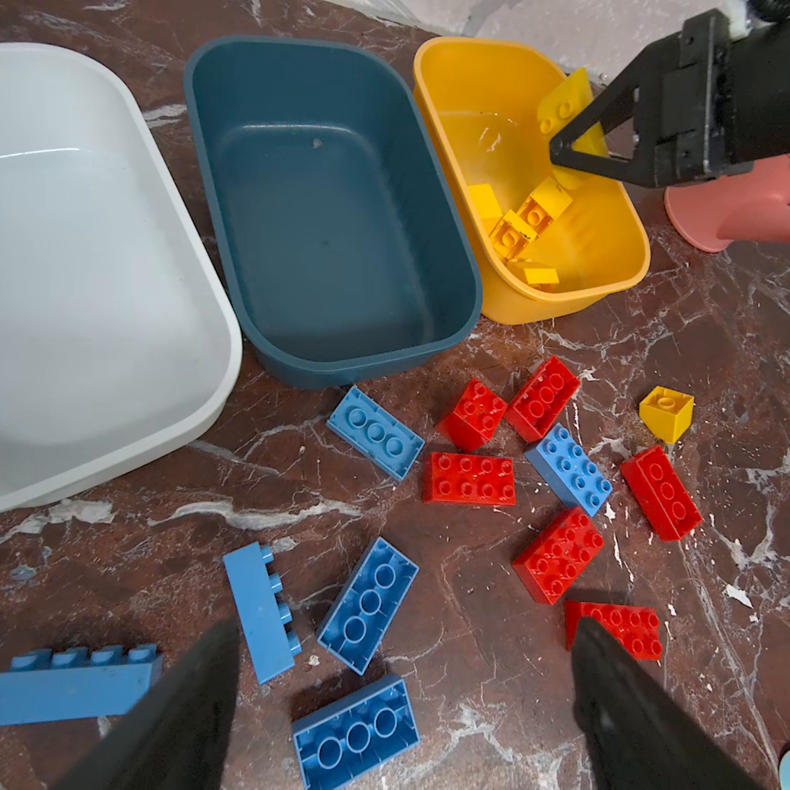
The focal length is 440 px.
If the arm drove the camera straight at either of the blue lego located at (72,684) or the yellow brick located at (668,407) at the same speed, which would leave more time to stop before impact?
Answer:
the yellow brick
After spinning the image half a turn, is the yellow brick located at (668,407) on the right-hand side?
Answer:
no
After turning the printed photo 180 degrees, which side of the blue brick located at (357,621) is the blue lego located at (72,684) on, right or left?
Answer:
right
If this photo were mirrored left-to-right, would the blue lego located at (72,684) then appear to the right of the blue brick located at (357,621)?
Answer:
yes
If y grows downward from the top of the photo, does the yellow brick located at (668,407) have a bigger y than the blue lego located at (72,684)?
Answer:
no
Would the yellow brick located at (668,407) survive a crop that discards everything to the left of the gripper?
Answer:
yes
